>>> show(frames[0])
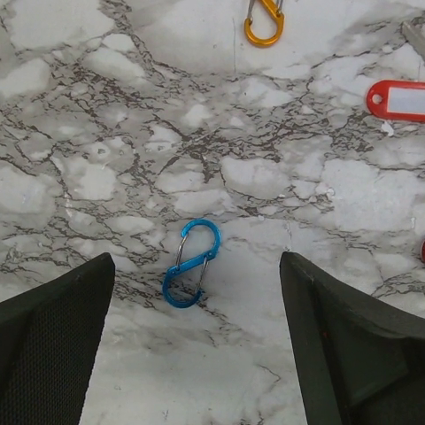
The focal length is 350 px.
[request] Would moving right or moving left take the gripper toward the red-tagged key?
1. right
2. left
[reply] 1. right
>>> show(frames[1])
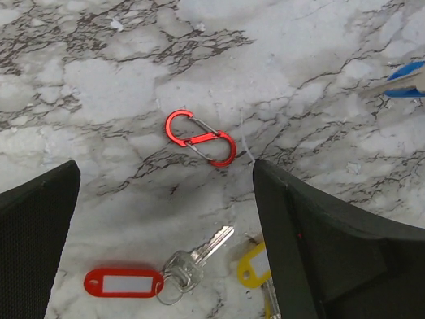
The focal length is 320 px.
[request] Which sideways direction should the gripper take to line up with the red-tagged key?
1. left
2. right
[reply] 1. left
